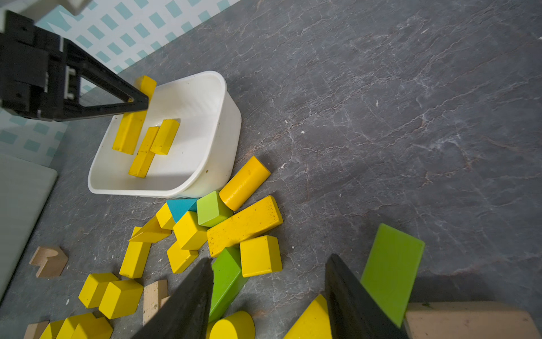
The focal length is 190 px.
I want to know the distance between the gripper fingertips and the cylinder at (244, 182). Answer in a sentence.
I estimate 13.1 cm.
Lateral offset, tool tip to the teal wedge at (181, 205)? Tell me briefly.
11.0 cm left, approximately.
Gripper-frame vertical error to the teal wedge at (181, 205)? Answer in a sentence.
It's 6.5 cm down.
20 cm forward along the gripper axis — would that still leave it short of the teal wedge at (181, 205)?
no
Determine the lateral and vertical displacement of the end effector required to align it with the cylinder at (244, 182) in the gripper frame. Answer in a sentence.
It's 2.7 cm left and 2.7 cm down in the gripper's frame.
